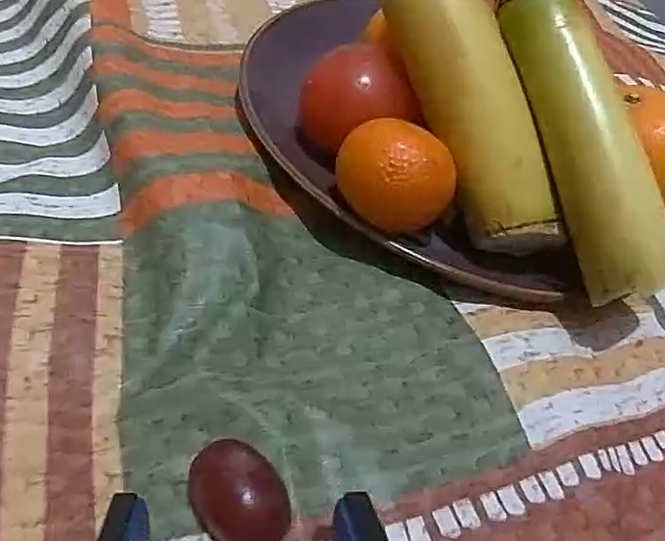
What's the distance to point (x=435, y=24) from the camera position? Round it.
Roughly 18 centimetres

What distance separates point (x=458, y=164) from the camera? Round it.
Roughly 18 centimetres

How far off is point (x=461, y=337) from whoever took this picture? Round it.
Roughly 17 centimetres

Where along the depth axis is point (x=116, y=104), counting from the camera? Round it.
Roughly 20 centimetres

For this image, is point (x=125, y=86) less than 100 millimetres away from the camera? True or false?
False

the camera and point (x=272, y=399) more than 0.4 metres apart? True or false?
False

